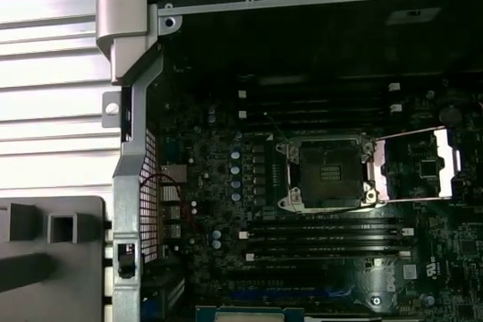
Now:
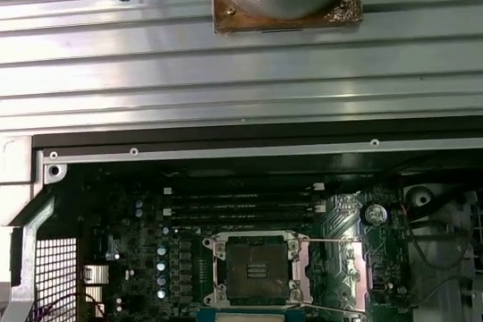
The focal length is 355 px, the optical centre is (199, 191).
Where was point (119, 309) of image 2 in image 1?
[194, 211]
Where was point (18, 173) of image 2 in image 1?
[133, 25]
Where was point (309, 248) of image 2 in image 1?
[384, 147]
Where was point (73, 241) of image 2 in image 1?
[154, 137]
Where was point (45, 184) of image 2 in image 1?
[159, 36]
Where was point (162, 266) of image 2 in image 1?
[236, 170]
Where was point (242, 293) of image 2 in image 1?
[317, 196]
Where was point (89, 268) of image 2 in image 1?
[166, 169]
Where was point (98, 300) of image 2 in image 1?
[175, 199]
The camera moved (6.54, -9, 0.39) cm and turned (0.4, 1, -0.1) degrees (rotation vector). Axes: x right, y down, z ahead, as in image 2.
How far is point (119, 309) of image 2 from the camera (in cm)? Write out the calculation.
In image 1: (194, 211)
Lens distortion: small
Corrected for the turn = (194, 211) rotated by (-0.4, -1, 0.1) degrees = (188, 213)
Disparity in y = 213 − 309 = -96 px
Pixels from centre = 213 − 191 = 22 px
Depth = (focal length × move down − pixels from centre × move ahead) ÷ disparity = (355 × (-9) − 22 × 0.39) ÷ (-96) = (-3195 − 8.58) ÷ (-96) = -3203.58 ÷ (-96) = 33.4 cm
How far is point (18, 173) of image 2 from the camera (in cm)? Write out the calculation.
In image 1: (133, 25)
Lens distortion: small
Corrected for the turn = (133, 25) rotated by (-0.4, -1, 0.1) degrees = (127, 27)
Disparity in y = 27 − 173 = -146 px
Pixels from centre = 27 − 191 = -164 px
Depth = (focal length × move down − pixels from centre × move ahead) ÷ disparity = (355 × (-9) − (-164) × 0.39) ÷ (-146) = (-3195 − (-63.96)) ÷ (-146) = -3131.04 ÷ (-146) = 21.4 cm
